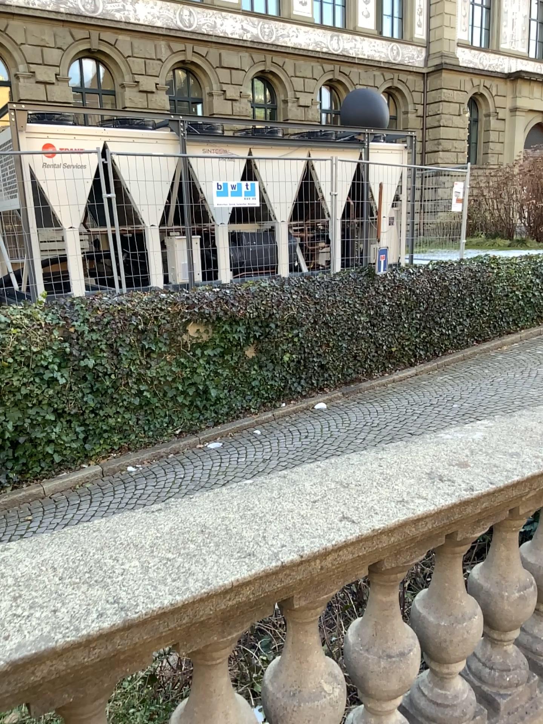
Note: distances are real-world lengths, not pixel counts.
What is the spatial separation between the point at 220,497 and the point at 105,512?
0.24 metres

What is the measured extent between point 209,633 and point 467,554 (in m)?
0.94

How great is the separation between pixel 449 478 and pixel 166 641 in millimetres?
725

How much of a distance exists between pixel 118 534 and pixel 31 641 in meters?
0.27

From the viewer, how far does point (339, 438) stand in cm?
173

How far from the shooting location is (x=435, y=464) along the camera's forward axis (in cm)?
148

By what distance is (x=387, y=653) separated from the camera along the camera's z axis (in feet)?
4.96

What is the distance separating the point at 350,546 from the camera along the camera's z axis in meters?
1.17

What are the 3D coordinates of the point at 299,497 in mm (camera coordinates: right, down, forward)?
(62, 304, 1267)

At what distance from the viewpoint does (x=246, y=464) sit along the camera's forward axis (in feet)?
4.95

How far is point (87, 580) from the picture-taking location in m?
0.96

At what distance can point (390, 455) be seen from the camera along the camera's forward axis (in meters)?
1.54

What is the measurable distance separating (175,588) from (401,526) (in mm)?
512

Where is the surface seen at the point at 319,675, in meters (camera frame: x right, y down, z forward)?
(0.11, 0.73, 1.37)

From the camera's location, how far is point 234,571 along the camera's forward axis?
1.02 m

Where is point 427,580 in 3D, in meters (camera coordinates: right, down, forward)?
(0.43, 0.61, 1.62)

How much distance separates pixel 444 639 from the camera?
162cm
